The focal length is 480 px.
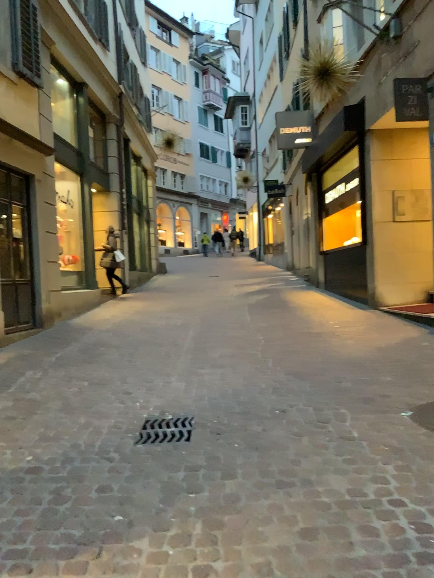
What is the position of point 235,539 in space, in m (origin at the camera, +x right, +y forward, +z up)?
(0.08, 2.06, -1.10)

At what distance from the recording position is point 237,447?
294 centimetres

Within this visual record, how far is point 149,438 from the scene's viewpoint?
3.13 meters

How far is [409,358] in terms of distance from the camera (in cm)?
457

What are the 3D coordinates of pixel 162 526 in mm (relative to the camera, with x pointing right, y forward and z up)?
(-241, 2174, -1100)

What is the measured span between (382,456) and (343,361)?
1.99m

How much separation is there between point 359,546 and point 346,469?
0.65 meters

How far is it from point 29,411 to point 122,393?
74 cm

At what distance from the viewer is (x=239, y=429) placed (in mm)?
3217

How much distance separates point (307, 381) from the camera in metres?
4.16

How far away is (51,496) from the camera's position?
244 centimetres

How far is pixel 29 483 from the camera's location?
2598mm

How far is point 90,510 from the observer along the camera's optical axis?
231 cm

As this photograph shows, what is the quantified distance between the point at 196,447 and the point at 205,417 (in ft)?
1.58

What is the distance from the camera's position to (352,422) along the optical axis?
3.23 m

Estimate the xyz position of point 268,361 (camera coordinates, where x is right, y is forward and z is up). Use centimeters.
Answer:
(54, 488, -80)
